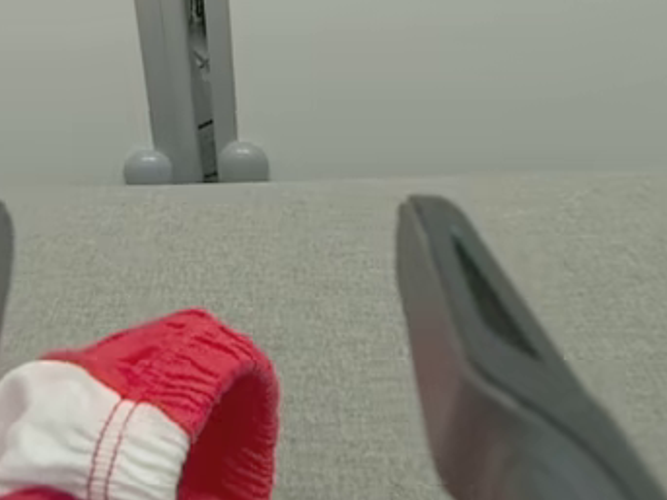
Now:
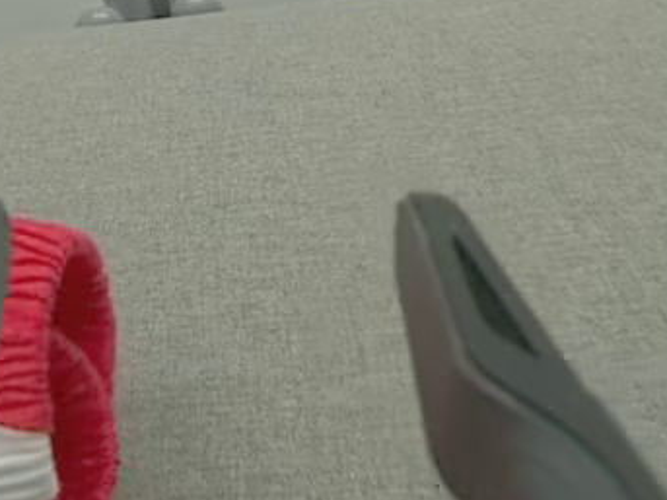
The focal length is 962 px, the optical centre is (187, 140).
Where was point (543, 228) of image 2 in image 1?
hidden
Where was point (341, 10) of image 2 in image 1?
[389, 195]
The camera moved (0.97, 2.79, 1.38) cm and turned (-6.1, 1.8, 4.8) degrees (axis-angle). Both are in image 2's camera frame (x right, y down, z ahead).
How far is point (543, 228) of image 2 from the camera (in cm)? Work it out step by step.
Same point in image 1: hidden, so can't triangulate
Estimated depth ~ 26.4 cm
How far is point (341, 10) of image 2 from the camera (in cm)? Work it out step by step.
Same point in image 1: (389, 195)
Lens distortion: small
Corrected for the turn = (389, 195) rotated by (6.1, -1.8, -4.8) degrees = (357, 77)
Disparity in y = 77 - 10 = 67 px
Pixels from centre = 77 - 140 = -63 px
Depth = (focal length * move down - pixels from centre * move ahead) / disparity = (962 * 2.79 - (-63) * 1.38) / 67 = (2683.98 - (-86.94)) / 67 = 2770.92 / 67 = 41.4 cm
